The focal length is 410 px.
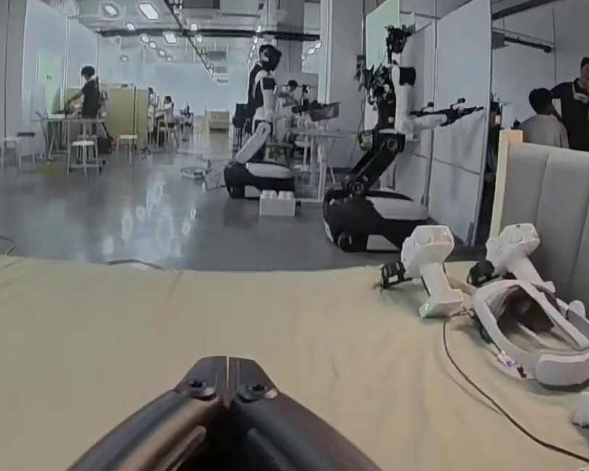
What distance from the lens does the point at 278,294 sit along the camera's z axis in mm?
899

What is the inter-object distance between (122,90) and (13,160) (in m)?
2.11

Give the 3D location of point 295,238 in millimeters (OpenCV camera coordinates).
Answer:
(10, 24, 2949)

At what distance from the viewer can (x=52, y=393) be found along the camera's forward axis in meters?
0.47

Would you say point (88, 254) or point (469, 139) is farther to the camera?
point (469, 139)

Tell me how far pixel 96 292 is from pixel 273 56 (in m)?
3.58

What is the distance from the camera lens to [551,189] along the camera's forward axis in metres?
0.87

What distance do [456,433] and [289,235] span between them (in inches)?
100.73

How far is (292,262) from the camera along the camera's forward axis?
8.140 feet

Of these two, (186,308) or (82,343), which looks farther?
(186,308)

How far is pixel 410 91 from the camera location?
241.3cm

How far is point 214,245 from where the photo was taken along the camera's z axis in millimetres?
2752

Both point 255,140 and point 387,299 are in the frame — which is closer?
point 387,299

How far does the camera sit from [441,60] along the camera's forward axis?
3016mm

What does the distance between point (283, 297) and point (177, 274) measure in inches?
10.43

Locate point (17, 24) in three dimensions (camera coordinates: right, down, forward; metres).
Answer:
(-4.450, -3.368, 4.969)

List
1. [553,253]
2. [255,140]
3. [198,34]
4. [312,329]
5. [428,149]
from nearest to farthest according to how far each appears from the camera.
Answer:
[312,329]
[553,253]
[428,149]
[255,140]
[198,34]

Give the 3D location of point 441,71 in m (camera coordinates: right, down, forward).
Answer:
(1.239, -1.293, 3.059)

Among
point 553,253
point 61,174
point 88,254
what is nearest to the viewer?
point 553,253

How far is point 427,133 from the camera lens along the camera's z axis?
344.8 cm

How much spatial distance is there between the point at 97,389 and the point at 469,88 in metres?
2.86

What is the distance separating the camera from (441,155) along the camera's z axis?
3201 millimetres

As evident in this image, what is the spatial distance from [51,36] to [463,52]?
654.4 cm
